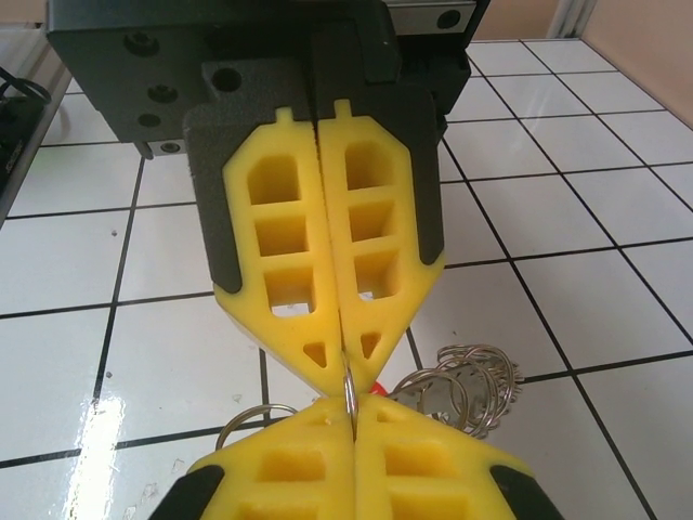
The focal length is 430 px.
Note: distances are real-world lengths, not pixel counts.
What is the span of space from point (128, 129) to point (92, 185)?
31.1cm

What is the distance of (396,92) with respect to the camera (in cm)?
9.3

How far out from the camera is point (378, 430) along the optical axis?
0.074 meters

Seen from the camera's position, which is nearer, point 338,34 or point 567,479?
point 338,34

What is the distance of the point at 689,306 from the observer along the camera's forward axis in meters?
0.323

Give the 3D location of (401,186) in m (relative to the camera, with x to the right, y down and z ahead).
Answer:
(0.012, -0.017, 0.094)

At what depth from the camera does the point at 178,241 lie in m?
0.338

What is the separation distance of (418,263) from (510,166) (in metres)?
0.373

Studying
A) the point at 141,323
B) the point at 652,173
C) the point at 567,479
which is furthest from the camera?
the point at 652,173

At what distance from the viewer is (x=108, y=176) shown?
1.263 feet

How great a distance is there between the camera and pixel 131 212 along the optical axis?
0.356 meters

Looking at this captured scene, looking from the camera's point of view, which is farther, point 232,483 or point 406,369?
point 406,369

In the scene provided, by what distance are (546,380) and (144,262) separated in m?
0.297

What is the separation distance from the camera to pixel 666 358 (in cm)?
29.3

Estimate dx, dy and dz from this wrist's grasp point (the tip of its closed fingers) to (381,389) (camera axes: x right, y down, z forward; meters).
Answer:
(0.020, 0.043, 0.171)

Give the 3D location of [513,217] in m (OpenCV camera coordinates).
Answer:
(0.148, -0.042, 0.377)

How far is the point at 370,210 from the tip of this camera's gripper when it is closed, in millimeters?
47

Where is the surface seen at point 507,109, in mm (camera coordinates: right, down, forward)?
(188, -181, 497)

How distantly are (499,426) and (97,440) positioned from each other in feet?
0.765

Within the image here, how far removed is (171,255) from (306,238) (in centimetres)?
26.6

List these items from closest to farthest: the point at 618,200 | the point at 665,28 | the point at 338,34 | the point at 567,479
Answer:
1. the point at 338,34
2. the point at 567,479
3. the point at 618,200
4. the point at 665,28

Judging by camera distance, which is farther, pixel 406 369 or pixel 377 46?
pixel 406 369

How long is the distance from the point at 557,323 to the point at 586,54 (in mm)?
497

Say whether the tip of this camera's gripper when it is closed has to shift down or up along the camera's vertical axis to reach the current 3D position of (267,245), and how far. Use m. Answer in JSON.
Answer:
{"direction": "up", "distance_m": 0.039}

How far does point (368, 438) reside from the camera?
7.1 cm

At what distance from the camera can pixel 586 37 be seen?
0.682 m

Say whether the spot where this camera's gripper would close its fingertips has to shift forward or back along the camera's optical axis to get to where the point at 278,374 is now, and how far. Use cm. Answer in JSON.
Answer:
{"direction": "forward", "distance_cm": 17.8}
